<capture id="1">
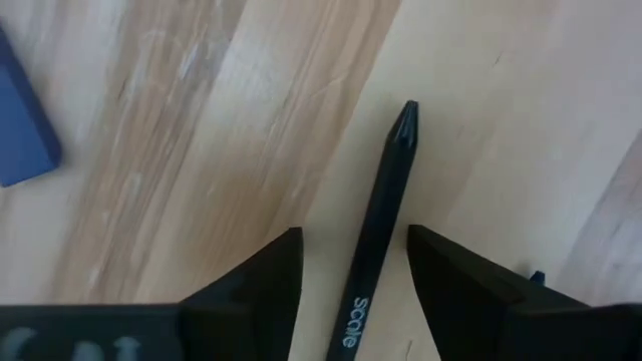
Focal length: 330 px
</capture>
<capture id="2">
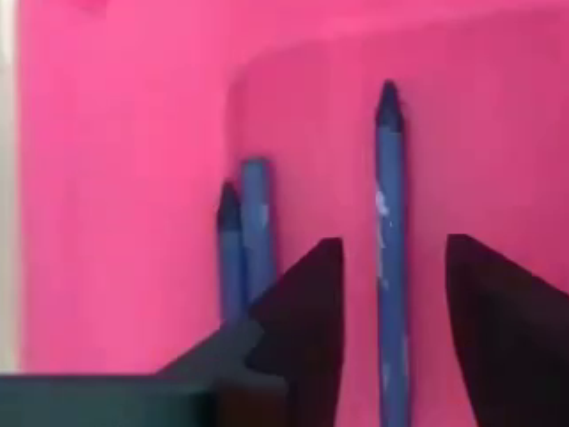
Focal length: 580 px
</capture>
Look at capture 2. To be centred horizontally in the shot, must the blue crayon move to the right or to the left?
left
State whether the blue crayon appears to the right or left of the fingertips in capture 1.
left
